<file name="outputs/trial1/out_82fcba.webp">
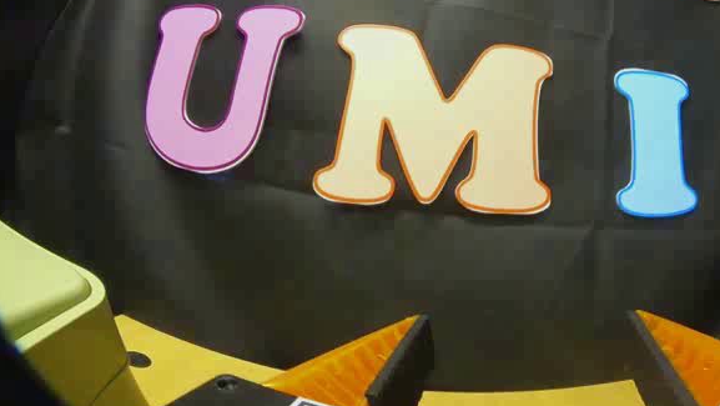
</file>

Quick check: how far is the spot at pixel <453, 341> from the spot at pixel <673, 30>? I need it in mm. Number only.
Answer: 732
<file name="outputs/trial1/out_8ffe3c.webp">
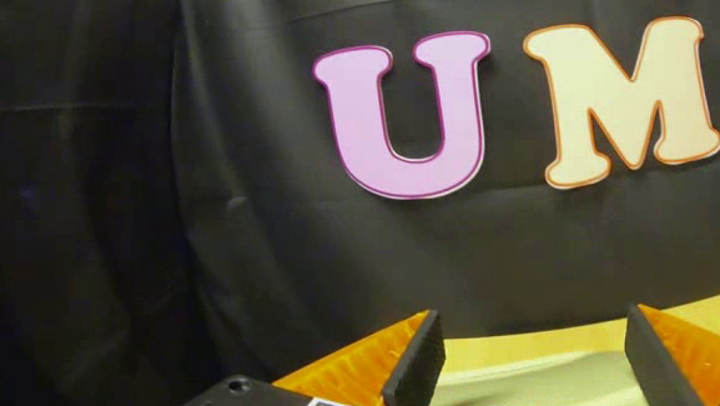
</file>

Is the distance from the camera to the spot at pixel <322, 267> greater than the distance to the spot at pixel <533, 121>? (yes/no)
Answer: yes
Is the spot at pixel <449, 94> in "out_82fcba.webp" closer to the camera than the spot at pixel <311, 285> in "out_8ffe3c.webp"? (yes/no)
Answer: yes
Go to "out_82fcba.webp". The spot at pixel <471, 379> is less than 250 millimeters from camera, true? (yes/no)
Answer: no
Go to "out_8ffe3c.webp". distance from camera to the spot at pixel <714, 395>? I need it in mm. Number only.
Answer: 59
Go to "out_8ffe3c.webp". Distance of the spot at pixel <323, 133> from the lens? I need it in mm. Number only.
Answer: 687
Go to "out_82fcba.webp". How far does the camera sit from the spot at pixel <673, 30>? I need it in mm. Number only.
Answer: 480
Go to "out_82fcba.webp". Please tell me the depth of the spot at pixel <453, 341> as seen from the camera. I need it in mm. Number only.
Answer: 549
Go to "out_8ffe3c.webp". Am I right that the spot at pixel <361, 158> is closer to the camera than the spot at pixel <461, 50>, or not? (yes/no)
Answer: no
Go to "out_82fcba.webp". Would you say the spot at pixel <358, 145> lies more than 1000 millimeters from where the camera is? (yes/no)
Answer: no
